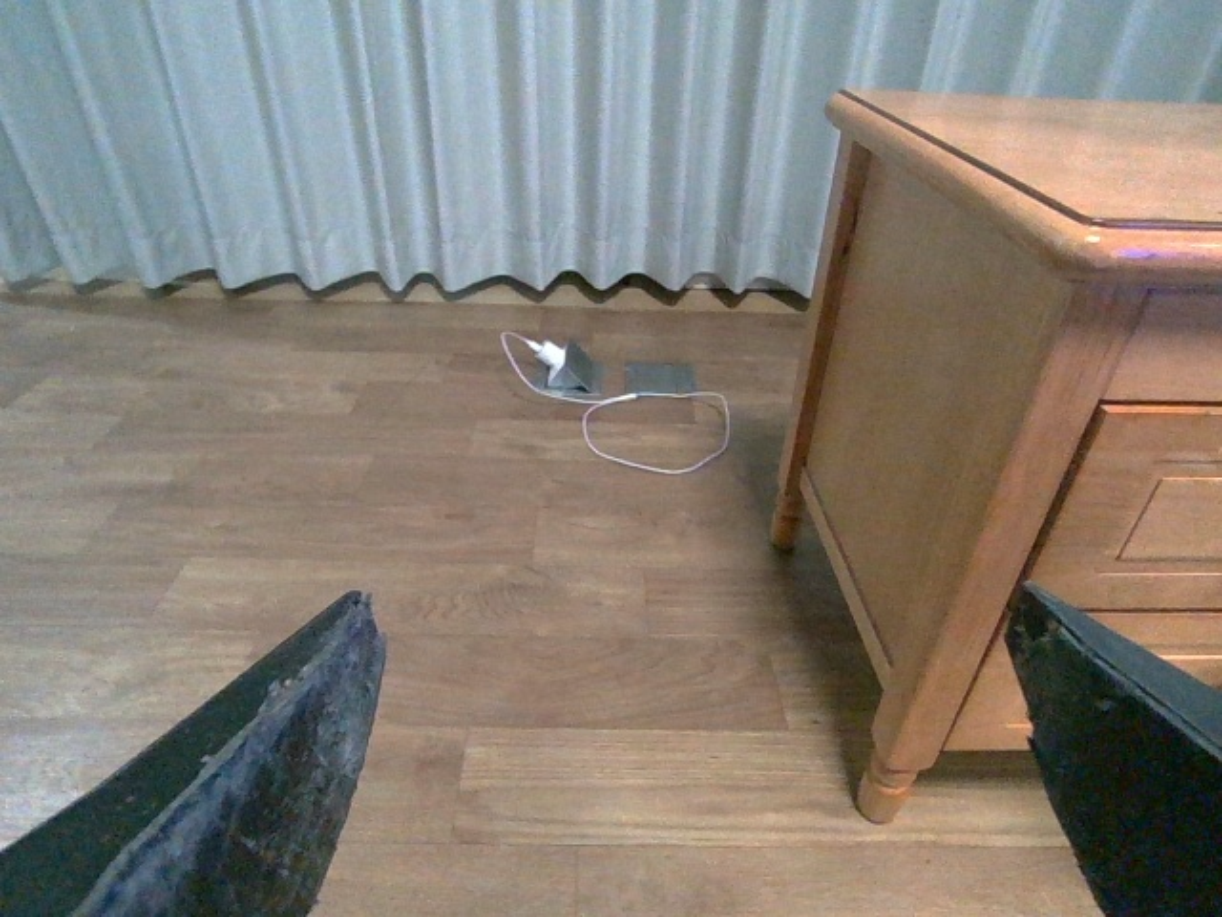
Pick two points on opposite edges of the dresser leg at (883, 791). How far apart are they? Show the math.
Real span ~ 3.7 cm
Edge pixels: (862, 782), (905, 802)
Apparent span = sqrt((905 - 862)**2 + (802 - 782)**2) = 47 px
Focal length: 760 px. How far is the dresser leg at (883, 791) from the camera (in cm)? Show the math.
Distance from the camera = focal length * real span / apparent span = 760 * 3.7 / 47 = 59.8 cm
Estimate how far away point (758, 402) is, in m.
1.29
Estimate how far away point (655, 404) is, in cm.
127.4
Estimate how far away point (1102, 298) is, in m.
0.36
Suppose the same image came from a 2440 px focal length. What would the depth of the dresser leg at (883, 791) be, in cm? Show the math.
Distance from the camera = focal length * real span / apparent span = 2440 * 3.7 / 47 = 192.1 cm
